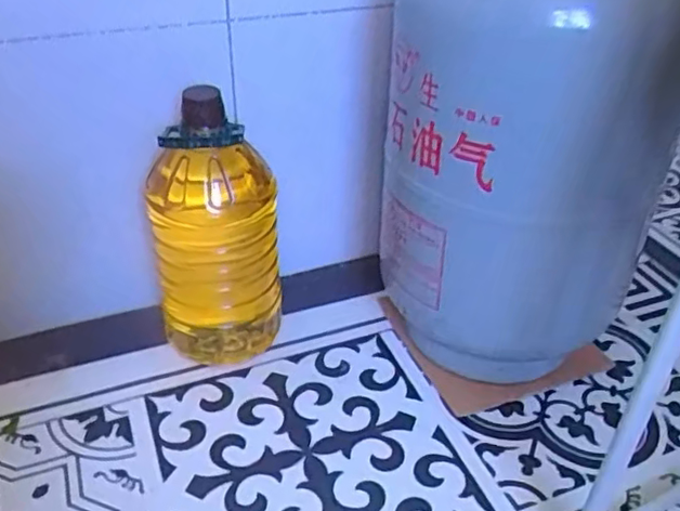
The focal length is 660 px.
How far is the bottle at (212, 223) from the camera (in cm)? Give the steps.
Opposite edges: (205, 85), (219, 364)
Real span ≈ 34.5 cm
Span in pixels = √((219 - 205)² + (364 - 85)²) = 279 px
Depth = focal length · real span / span in pixels = 660 · 34.5 / 279 = 81.6 cm
